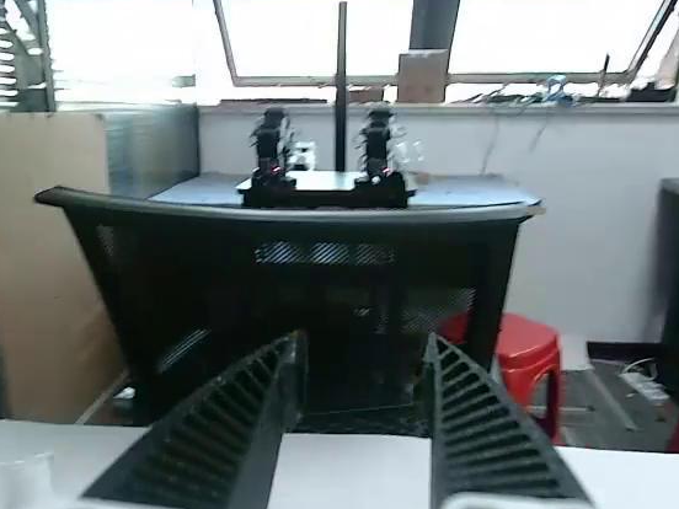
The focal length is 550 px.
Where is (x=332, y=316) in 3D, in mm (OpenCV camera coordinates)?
(-8, 71, 633)

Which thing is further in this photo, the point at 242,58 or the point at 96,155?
the point at 242,58

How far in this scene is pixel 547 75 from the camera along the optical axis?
2135 millimetres

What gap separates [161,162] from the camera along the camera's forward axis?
6.358ft

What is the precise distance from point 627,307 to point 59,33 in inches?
85.94

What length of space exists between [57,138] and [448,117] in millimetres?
1332

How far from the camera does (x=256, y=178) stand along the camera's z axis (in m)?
1.21

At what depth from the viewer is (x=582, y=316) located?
7.426 feet

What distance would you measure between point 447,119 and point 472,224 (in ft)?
5.55

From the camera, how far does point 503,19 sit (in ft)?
6.92

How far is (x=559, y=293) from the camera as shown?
2.24 meters

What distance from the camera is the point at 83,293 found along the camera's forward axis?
1527 millimetres

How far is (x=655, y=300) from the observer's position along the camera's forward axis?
222.8 centimetres

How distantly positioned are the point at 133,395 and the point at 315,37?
1778 millimetres

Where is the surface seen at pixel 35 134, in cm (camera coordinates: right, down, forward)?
(-70.6, -27.8, 129.9)

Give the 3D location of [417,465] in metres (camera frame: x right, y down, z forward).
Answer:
(0.064, 0.174, 0.455)

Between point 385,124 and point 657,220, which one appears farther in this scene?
point 657,220

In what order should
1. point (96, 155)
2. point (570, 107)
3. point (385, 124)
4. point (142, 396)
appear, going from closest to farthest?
point (142, 396)
point (385, 124)
point (96, 155)
point (570, 107)

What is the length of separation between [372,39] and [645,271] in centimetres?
140.6

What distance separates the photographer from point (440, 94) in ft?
6.70

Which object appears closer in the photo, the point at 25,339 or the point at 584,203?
the point at 25,339

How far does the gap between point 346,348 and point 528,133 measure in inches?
66.45

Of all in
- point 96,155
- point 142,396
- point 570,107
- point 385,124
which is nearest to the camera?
point 142,396
